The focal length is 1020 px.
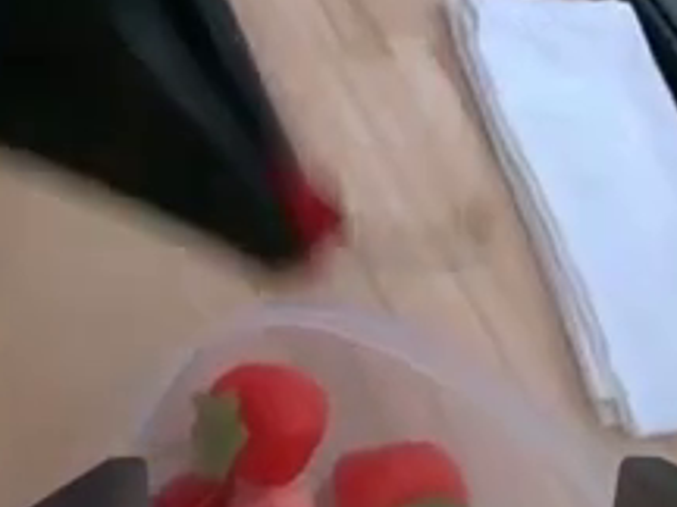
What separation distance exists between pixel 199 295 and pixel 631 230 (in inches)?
8.00

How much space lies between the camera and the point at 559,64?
499mm

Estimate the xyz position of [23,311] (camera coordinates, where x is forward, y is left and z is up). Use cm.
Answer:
(32.6, 10.3, -1.9)

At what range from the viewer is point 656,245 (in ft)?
1.487

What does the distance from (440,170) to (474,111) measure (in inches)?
1.79

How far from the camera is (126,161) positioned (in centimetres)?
17.8

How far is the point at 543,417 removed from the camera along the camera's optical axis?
1.267ft

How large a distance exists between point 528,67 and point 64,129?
0.349m

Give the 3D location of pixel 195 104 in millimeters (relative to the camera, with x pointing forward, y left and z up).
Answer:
(172, 24, 25)

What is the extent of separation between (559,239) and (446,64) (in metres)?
0.106

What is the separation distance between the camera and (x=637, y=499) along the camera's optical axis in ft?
0.332

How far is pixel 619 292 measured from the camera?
0.426 m

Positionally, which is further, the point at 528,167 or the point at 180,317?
the point at 528,167

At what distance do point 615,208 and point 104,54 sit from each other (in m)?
0.336

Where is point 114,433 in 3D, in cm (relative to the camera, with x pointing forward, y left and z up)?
(31.5, 7.1, -5.7)

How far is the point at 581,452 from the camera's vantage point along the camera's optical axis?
38.5 cm

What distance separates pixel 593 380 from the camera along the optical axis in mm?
399

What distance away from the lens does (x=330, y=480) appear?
33.4 centimetres

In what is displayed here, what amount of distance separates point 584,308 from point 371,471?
145 millimetres
